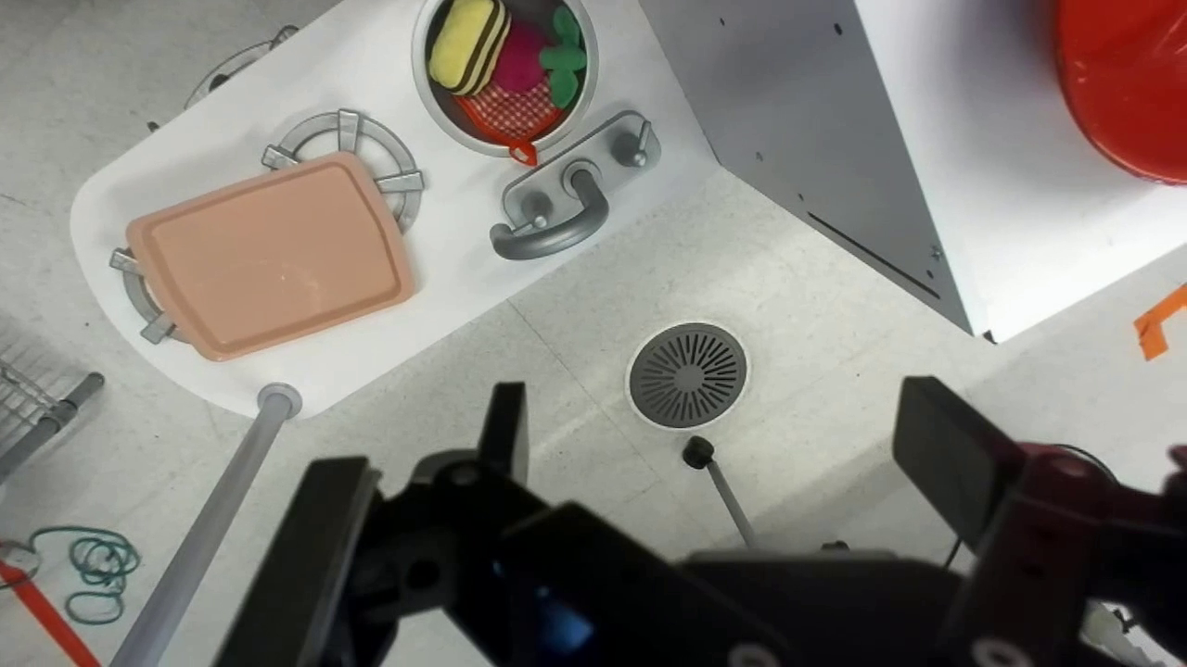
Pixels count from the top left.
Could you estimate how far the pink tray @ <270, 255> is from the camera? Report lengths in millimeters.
Depth: 620 millimeters.
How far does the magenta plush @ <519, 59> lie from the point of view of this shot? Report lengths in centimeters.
Maybe 61.8 centimeters.
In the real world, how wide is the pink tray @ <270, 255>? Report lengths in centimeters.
15.1 centimeters or so.
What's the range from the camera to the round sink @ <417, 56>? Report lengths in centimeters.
Its depth is about 58.9 centimeters.
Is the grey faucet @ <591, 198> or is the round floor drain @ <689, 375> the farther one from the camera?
The round floor drain is deeper.
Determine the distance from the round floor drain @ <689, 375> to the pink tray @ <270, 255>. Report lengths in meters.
roughly 0.791 meters
